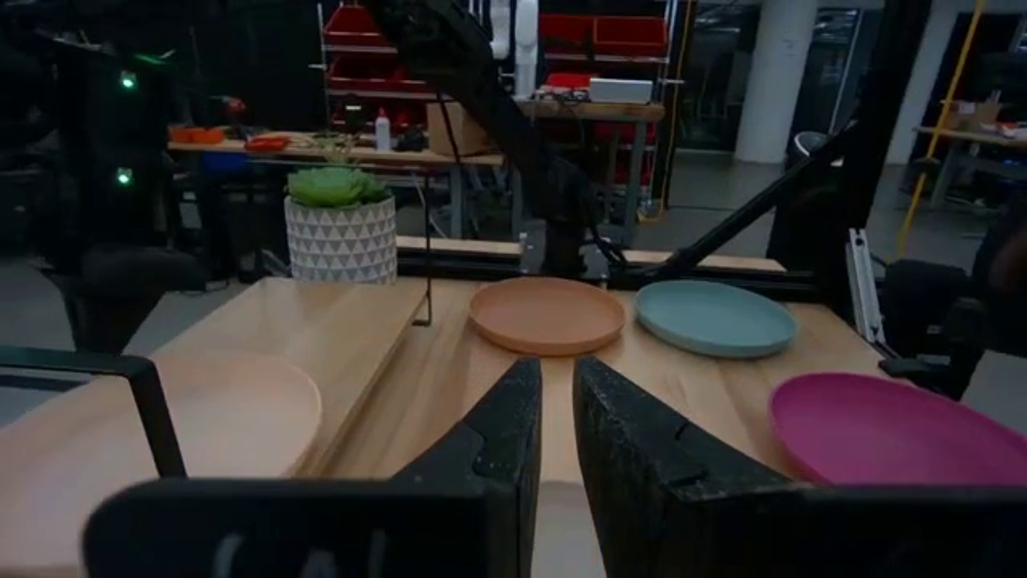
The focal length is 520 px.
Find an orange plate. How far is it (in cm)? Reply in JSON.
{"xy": [543, 315], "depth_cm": 63.9}
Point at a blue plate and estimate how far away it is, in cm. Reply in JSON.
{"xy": [714, 320], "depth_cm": 62.6}
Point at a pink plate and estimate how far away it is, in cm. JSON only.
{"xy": [868, 431], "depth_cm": 44.0}
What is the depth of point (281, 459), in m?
0.307
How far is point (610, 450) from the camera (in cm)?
7.8
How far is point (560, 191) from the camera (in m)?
0.674
